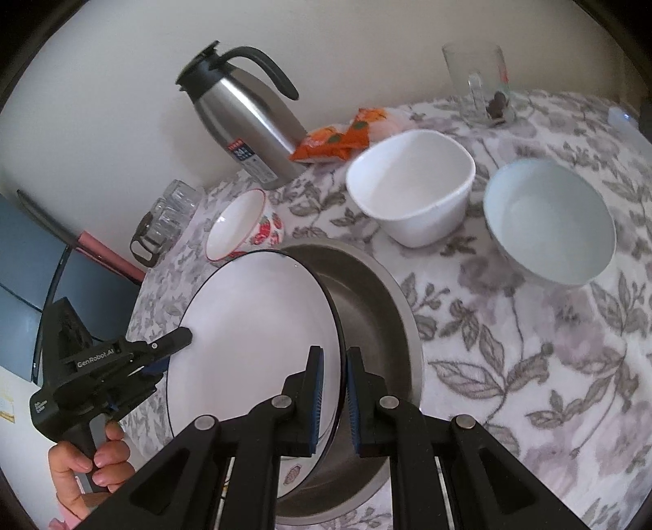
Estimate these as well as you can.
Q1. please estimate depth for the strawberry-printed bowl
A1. 0.361 m.

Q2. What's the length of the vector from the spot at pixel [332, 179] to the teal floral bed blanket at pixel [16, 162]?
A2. This photo doesn't show any teal floral bed blanket.

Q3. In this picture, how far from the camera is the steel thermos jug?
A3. 0.292 m.

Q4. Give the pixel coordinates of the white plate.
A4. [253, 334]

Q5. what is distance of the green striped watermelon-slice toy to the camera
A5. I can't tell, because I don't see any green striped watermelon-slice toy.

